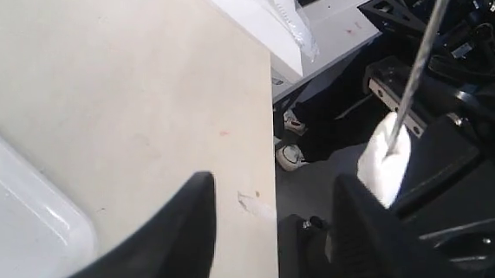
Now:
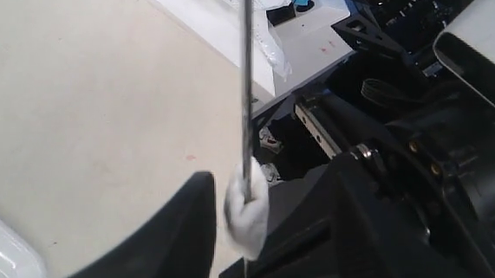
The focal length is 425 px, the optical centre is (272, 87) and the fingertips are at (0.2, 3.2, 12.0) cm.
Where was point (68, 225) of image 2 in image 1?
[114, 193]
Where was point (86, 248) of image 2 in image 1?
[130, 215]
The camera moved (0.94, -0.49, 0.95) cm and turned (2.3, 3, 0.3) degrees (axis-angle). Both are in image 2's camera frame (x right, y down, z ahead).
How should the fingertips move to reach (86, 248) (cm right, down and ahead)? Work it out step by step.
Same point in image 1: (130, 215)
Lens distortion: small
With the camera's turn undone = (130, 215) rotated by (-2.3, -3, -0.3) degrees = (103, 237)
Shift in x = 103 - 86 = 17 px
Pixels from centre = 103 - 272 = -169 px
Depth = (focal length × move right - pixels from centre × move ahead) / shift = (425 × 0.94 - (-169) × 0.95) / 17 = (399.5 - (-160.55)) / 17 = 560.05 / 17 = 32.9 cm
Right of the camera ≈ -14.2 cm
Down from the camera ≈ 12.4 cm
Offset = (right, down, depth) - fingertips = (-14.2, 12.4, 32.9) - (0.2, 3.2, 12.0) = (-14.4, 9.2, 20.9) cm
Between the fingers? no
